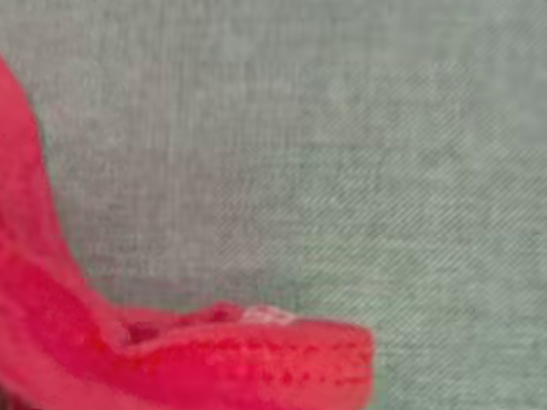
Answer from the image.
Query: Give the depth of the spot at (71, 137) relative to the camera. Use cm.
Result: Maybe 11.7 centimeters.
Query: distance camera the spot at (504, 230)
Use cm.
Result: Approximately 12.3 centimeters.
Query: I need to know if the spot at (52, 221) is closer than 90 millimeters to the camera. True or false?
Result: false
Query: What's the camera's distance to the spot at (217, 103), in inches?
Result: The camera is 4.8 inches from the spot at (217, 103).
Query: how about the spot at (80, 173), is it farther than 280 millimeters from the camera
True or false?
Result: false
